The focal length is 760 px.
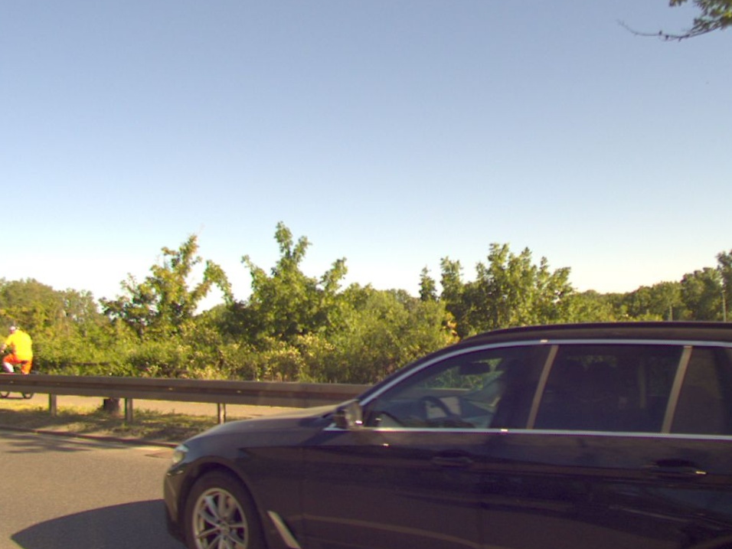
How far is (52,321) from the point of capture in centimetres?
3110

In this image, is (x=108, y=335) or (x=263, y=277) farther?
(x=108, y=335)

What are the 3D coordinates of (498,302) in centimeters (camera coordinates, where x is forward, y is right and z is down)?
(1610, 283, 58)

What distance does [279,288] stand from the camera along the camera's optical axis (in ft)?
57.5

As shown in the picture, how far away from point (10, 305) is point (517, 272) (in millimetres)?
22805

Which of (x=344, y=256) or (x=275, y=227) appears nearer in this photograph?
(x=344, y=256)

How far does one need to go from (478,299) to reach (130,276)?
10.0m

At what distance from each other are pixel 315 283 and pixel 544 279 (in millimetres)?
5303

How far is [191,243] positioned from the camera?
22.2m

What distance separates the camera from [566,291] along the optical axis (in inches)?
709

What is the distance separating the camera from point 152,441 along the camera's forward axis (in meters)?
10.0

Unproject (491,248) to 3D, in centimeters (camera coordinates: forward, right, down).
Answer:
(1757, 291, -58)

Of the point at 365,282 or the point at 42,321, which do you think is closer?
the point at 365,282

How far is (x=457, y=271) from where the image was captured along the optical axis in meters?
17.3

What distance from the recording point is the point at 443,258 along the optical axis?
18205 mm

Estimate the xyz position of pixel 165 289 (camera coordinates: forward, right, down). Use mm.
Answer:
(20531, -5318, 392)

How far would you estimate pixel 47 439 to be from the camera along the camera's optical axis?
10.9 meters

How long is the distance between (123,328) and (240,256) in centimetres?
405

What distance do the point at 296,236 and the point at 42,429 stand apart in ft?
31.5

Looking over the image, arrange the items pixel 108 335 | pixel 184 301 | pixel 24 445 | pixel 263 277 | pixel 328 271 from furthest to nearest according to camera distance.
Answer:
pixel 184 301, pixel 108 335, pixel 263 277, pixel 328 271, pixel 24 445

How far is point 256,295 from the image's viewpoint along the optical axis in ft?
60.8

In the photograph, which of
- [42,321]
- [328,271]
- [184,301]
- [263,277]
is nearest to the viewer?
[328,271]

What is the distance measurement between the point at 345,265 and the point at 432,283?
8.12 ft
